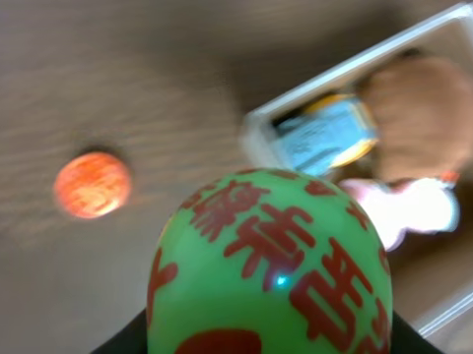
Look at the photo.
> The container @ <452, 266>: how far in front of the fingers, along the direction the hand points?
The axial distance from the jaws to the container @ <452, 266> is 0.126 meters.
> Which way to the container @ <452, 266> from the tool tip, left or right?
The lateral correction needed for the container @ <452, 266> is to the right.
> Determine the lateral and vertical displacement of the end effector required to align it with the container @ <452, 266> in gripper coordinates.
The alignment correction needed for the container @ <452, 266> in the tool frame is 0.152 meters right and 0.104 meters down.
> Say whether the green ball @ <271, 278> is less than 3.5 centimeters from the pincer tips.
no
